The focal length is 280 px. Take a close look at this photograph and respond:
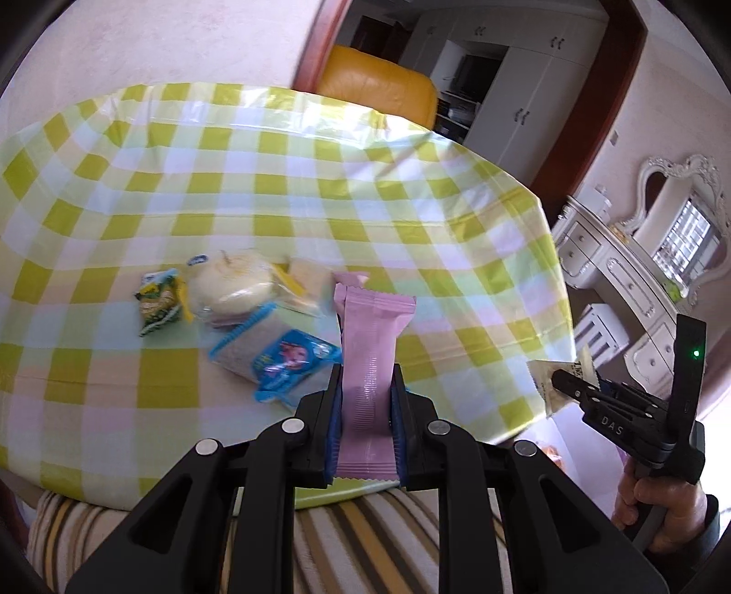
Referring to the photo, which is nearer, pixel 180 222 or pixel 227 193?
pixel 180 222

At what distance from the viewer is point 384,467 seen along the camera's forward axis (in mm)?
97

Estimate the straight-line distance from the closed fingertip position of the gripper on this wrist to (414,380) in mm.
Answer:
145

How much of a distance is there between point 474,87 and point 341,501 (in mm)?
3255

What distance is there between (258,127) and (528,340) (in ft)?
1.965

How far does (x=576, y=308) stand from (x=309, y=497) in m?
1.930

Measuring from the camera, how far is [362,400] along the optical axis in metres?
0.105

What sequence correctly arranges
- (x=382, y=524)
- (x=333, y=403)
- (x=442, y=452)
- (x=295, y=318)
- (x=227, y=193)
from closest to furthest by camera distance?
(x=442, y=452) < (x=333, y=403) < (x=382, y=524) < (x=295, y=318) < (x=227, y=193)

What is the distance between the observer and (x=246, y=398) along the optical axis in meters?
0.197

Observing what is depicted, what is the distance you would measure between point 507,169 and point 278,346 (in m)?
2.125

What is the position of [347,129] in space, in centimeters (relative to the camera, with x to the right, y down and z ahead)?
(-4.0, -36.7, 50.8)

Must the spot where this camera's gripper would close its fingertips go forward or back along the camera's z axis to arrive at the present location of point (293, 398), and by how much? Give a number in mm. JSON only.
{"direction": "forward", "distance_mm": 51}

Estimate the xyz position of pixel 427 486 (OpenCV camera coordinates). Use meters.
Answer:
(0.017, 0.049, 0.063)

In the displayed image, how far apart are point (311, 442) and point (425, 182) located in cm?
55.1

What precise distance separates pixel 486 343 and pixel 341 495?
0.255 m

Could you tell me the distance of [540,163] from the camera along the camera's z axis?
144.7cm

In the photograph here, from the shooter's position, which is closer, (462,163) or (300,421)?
(300,421)

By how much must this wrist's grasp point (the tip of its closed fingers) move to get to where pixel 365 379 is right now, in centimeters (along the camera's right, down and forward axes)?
(0.0, -0.5, -2.2)

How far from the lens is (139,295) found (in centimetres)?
20.1

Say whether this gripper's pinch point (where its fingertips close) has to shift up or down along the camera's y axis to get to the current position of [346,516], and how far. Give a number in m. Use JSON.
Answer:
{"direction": "down", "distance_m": 0.111}

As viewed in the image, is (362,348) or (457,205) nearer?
(362,348)

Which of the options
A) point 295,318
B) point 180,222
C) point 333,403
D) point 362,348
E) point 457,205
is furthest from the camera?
point 457,205

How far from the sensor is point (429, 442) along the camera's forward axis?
0.072 m

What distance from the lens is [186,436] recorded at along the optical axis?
0.157 metres

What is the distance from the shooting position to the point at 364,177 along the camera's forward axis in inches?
19.59

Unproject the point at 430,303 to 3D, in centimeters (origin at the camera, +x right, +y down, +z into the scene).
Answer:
(8.1, -0.1, 35.3)

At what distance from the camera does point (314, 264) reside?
0.302 meters
